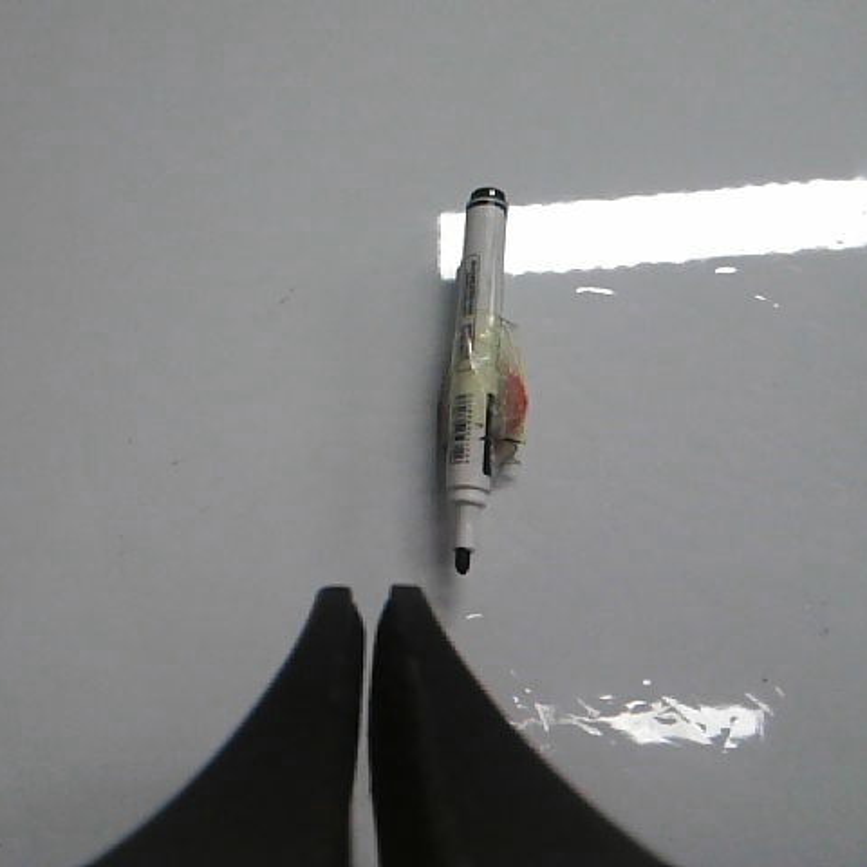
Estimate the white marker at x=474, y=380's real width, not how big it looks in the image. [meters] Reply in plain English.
A grasp on the white marker at x=474, y=380 requires a jaw opening of about 0.017 m.
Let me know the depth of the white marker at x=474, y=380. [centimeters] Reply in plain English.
The estimated depth of the white marker at x=474, y=380 from the camera is 29.3 cm.
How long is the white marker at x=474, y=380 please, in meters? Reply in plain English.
The object referred to as the white marker at x=474, y=380 is roughly 0.133 m long.
